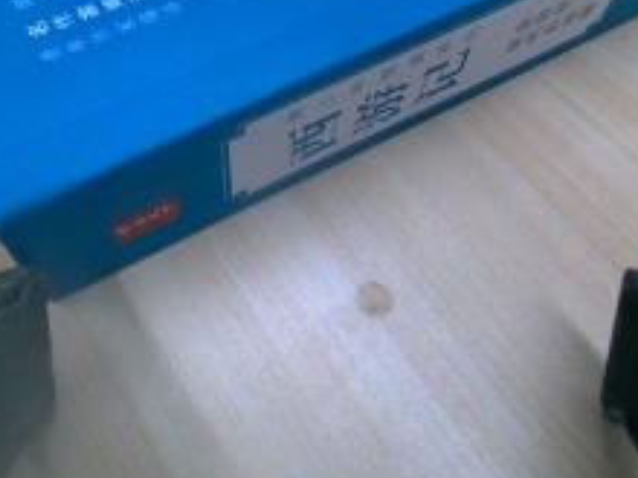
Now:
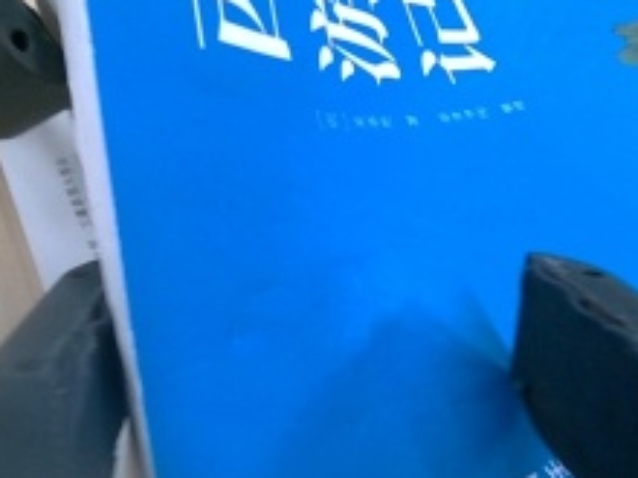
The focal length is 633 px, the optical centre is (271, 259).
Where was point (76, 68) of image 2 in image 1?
moved
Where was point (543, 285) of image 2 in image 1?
on the gripper
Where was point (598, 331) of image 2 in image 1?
on the gripper
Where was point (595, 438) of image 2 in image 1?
on the gripper
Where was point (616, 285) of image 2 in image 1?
on the gripper
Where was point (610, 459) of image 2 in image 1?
on the gripper
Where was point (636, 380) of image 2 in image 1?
on the gripper
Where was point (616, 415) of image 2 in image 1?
on the gripper
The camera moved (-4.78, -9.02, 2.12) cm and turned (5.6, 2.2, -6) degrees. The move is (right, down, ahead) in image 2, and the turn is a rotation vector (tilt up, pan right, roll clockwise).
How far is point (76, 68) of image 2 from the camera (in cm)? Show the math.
Match in image 1: it moved, so can't triangulate
Estimated depth ~ 9.2 cm
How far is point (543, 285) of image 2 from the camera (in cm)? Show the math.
Match in image 1: it moves with the camera, so can't triangulate
Estimated depth ~ 8.4 cm
